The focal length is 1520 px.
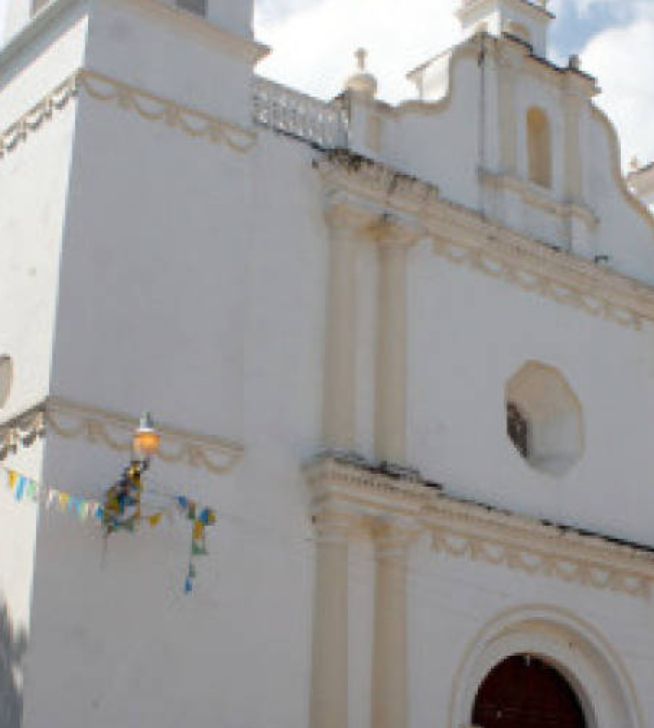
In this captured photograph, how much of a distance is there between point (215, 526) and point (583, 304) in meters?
6.95

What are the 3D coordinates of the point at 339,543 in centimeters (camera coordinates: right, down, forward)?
(14, 193, 1639)

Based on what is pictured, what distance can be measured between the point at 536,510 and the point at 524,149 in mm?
5094

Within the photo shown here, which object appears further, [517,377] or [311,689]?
[517,377]

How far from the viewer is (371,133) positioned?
18814 mm

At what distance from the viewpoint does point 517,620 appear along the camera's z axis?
18.0m

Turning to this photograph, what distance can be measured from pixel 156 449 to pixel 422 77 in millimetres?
7828

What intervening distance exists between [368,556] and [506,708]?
9.40 feet

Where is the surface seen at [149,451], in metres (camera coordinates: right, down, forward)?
(-1.64, 0.81, 14.24)

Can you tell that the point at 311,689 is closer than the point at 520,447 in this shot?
Yes

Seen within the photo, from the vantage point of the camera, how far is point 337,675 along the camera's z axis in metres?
15.9

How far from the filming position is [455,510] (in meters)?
17.5

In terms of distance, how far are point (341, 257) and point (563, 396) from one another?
393 centimetres

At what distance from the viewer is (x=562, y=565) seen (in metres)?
18.6

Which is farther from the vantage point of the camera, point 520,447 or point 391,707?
point 520,447

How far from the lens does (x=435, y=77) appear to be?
20.3 metres

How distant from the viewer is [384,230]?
18.1 metres

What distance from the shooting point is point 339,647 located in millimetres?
16009

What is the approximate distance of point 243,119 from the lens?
1744 cm

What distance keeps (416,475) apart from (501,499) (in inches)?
68.0

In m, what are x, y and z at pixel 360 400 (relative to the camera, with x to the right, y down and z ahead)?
(0.38, 0.42, 17.43)
